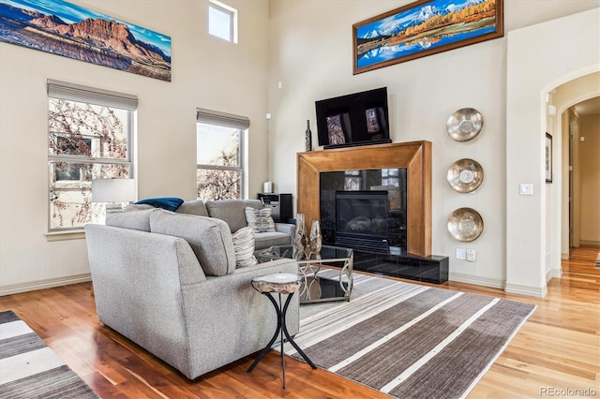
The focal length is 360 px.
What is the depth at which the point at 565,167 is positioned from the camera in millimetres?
5727

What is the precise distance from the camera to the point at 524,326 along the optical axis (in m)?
2.87

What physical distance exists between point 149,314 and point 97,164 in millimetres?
3134

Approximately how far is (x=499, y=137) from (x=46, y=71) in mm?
5204

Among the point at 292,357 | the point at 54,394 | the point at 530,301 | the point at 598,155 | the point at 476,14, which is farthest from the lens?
the point at 598,155

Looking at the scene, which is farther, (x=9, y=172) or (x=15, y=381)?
(x=9, y=172)

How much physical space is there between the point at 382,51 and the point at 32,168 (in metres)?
4.61

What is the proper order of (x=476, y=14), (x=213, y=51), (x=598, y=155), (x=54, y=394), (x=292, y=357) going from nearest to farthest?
(x=54, y=394) → (x=292, y=357) → (x=476, y=14) → (x=213, y=51) → (x=598, y=155)

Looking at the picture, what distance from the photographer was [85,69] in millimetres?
4434

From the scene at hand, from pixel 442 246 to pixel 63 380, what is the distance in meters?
3.99

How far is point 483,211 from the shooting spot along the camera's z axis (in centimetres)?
417

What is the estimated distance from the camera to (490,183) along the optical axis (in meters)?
4.11

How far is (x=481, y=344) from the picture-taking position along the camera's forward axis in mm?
2531

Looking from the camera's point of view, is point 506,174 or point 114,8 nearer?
point 506,174

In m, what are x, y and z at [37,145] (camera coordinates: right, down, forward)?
(-2.97, -0.61, 4.07)

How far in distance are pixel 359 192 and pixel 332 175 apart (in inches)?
21.4

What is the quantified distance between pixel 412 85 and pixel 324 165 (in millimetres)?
1685

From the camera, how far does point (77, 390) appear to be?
6.43 ft

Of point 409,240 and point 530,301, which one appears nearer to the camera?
point 530,301

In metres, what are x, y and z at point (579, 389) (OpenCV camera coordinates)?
(1.53, 1.04, 1.97)

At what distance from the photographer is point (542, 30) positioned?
3.61m

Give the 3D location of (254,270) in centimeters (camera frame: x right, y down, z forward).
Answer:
(-29, 45, 227)

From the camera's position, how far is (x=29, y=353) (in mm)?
2406
